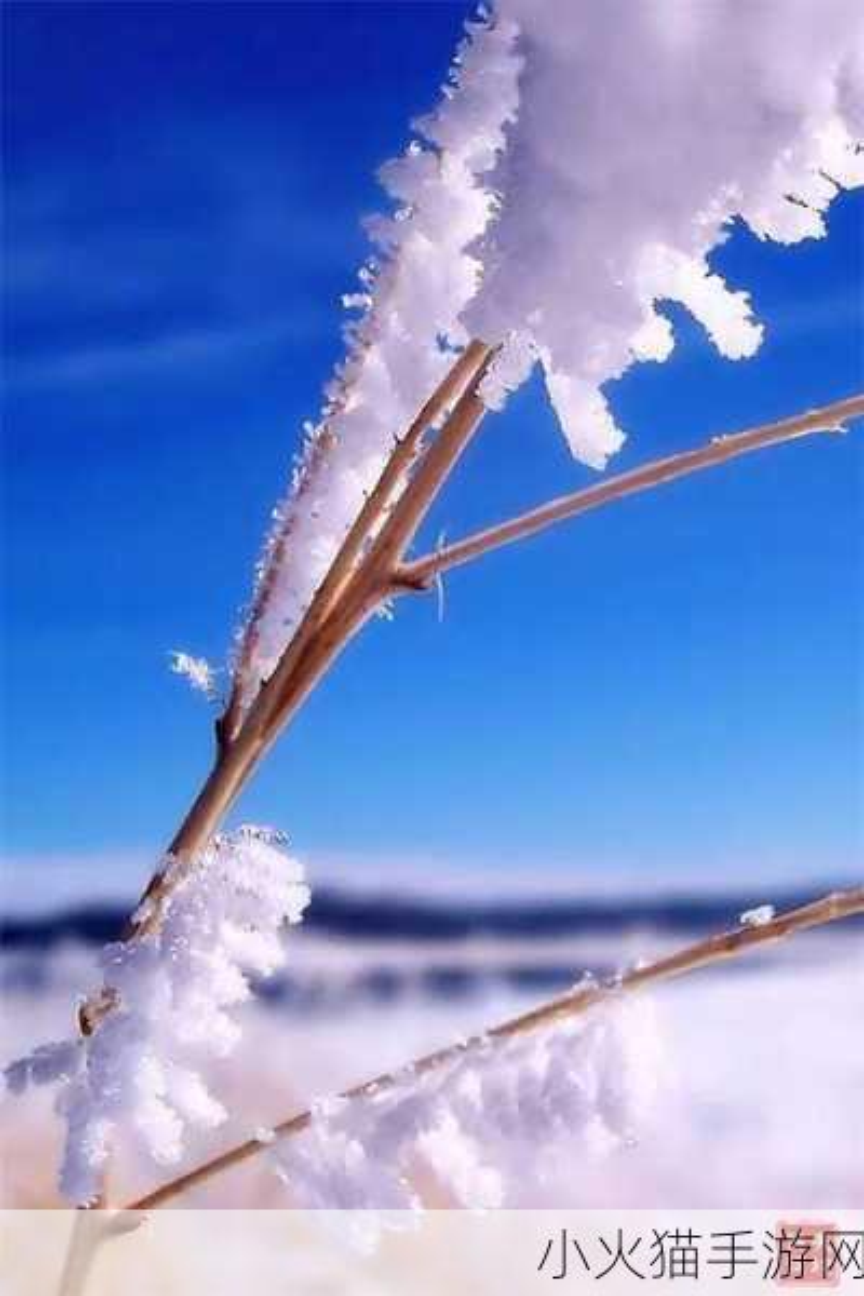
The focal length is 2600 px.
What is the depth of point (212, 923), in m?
0.279
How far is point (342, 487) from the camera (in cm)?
29.1
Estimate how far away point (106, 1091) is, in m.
0.274
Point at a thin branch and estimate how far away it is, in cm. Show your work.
Location: (327, 621)
Edge pixels: (81, 1022), (489, 348)
Size in pixels = sqrt((489 - 81)^2 + (1022 - 348)^2) = 788 px
Real size ≈ 8.5 cm
Depth = focal length * real size / size in pixels = 2600 * 8.5 / 788 = 28.0 cm
